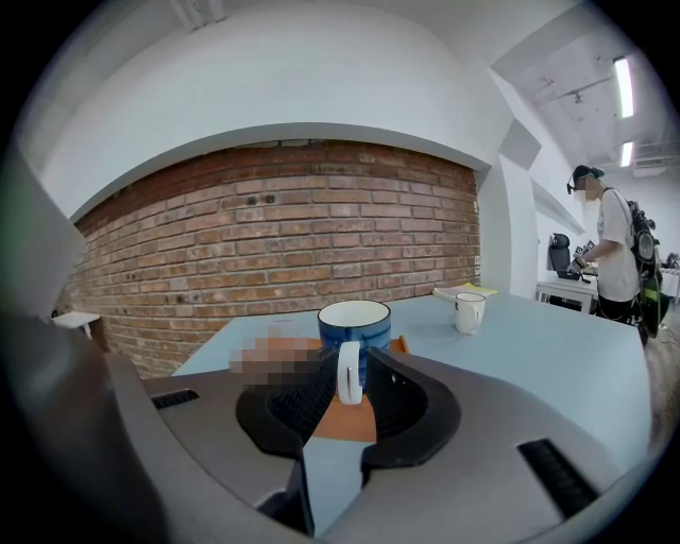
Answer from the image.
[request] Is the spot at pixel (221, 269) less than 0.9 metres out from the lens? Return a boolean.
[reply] true
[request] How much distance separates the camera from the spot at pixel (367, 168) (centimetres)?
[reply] The camera is 58.9 centimetres from the spot at pixel (367, 168).
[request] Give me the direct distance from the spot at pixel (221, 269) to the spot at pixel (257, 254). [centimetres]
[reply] My estimate is 16.2 centimetres.
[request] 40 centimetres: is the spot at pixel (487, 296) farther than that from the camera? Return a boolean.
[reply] true
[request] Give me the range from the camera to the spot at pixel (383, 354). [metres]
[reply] That's 0.096 metres.
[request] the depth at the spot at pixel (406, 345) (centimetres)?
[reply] Approximately 21.9 centimetres.
